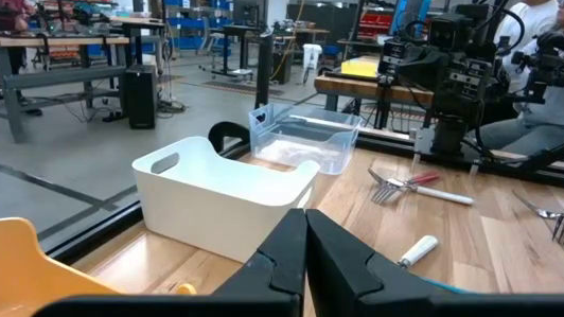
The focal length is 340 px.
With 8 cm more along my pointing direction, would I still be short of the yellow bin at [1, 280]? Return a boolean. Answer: True
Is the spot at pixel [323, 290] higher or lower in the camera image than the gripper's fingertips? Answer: Lower.
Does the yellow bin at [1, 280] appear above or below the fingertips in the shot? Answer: Below.
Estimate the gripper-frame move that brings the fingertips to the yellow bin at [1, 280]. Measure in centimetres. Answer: Left by 23.3 cm, down by 12.7 cm and forward by 13.0 cm.
